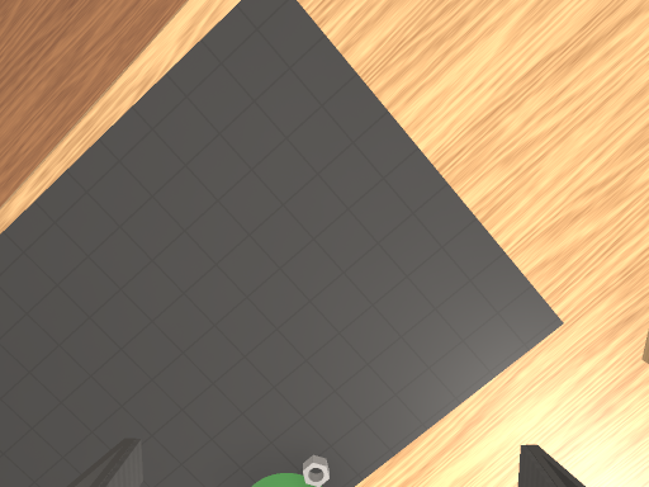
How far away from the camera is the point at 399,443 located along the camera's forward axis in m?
0.311

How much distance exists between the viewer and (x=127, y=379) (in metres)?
0.303

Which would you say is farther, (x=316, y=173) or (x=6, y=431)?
(x=6, y=431)

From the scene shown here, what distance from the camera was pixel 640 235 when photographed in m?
0.287

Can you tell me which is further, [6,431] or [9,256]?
[6,431]

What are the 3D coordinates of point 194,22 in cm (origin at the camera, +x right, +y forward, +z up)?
(-7.5, 26.6, 12.7)

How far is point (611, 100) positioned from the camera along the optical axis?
27.3cm

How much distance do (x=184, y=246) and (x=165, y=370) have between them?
84 mm

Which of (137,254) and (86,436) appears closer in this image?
(137,254)

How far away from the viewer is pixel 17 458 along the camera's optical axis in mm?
313

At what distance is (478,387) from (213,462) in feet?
0.606

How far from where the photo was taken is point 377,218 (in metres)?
0.285

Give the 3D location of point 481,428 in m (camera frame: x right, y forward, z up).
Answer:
(0.105, 0.309, -0.123)

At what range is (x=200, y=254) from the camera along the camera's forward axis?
0.289 meters

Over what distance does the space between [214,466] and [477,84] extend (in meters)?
0.298

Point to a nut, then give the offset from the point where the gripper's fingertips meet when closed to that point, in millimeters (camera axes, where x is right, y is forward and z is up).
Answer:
(316, 477), offset (-7, 187, -99)

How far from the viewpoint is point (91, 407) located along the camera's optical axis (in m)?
0.307

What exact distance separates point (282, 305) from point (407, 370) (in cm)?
9.3
